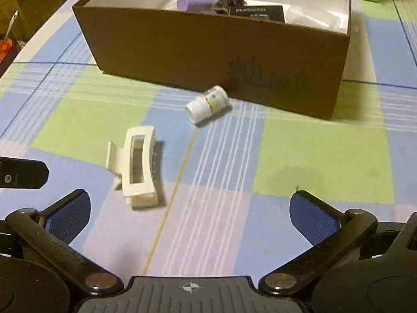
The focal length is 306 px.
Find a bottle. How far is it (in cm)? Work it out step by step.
Position in the image: (207, 105)
Opposite edges: (187, 117), (226, 94)
Apparent span = sqrt((226 - 187)**2 + (117 - 94)**2) = 45 px
True span ~ 5.1 cm
Depth = focal length * true span / apparent span = 306 * 5.1 / 45 = 34.7 cm
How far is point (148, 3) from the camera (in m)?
0.517
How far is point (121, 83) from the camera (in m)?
0.426
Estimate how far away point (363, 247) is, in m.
0.073
